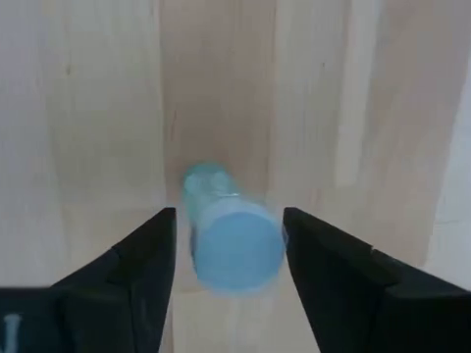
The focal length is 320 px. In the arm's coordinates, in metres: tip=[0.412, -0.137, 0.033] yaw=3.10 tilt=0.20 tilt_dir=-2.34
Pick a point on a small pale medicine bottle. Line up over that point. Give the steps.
Small pale medicine bottle: at (235, 249)
Going straight down, the gripper lands at: (226, 228)
Offset right in the image ≈ -0.001 m
Offset up in the image ≈ 0.000 m
Image right, in the arm's axes = (cos(yaw), sin(yaw)) = (cos(3.10), sin(3.10)) = (-0.999, 0.042)
Image up, in the arm's axes = (-sin(yaw), cos(yaw)) = (-0.042, -0.999)
Move = offset right * image right + offset up * image up = -0.001 * (-0.999, 0.042) + 0.000 * (-0.042, -0.999) = (0.001, 0.000) m
New position = tip + move = (0.412, -0.137) + (0.001, 0.000) = (0.413, -0.137) m
Distance to move = sqrt(0.001^2 + 0.000^2) = 0.001 m
Lined up before moving (within 0.02 m)? 0.001 < 0.02, so yes
